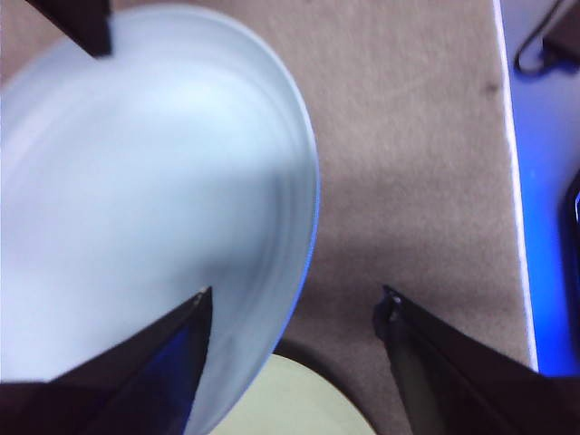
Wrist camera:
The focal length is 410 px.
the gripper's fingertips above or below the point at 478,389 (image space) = Above.
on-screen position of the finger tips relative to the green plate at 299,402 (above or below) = Above.
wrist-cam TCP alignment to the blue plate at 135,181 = Left: 0.09 metres, up: 0.01 metres.
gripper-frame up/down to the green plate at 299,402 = Down: 0.15 metres.
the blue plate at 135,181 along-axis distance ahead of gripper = 0.11 metres.
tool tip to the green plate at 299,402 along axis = 0.12 metres.
